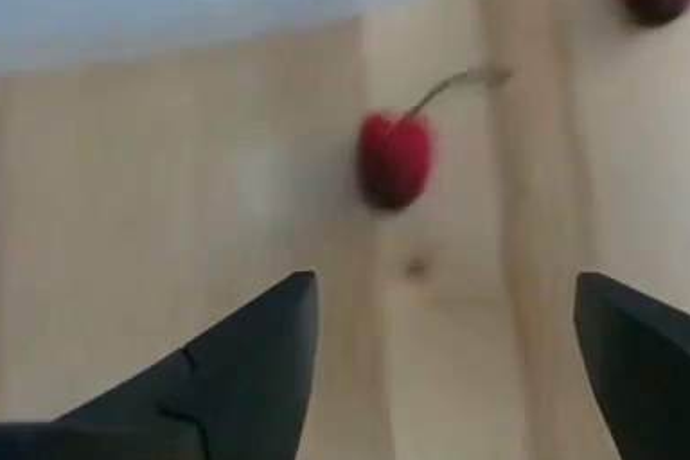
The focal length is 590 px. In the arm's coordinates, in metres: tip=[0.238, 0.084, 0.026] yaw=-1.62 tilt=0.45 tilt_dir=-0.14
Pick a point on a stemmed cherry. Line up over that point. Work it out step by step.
Stemmed cherry: at (396, 160)
Going straight down, the gripper lands at: (442, 286)
Gap right in the image ≈ -0.013 m
Gap up in the image ≈ 0.030 m
Image right, in the arm's axes = (cos(yaw), sin(yaw)) = (cos(-1.62), sin(-1.62)) = (-0.049, -0.999)
Image up, in the arm's axes = (-sin(yaw), cos(yaw)) = (0.999, -0.049)
Move = gap right × image right + gap up × image up = -0.013 × (-0.049, -0.999) + 0.030 × (0.999, -0.049) = (0.031, 0.012) m
New position = tip + move = (0.238, 0.084) + (0.031, 0.012) = (0.269, 0.096) m
Distance to move = √(0.031² + 0.012²) = 0.033 m
Lined up already (within 0.02 m)? 0.033 ≥ 0.02, so no
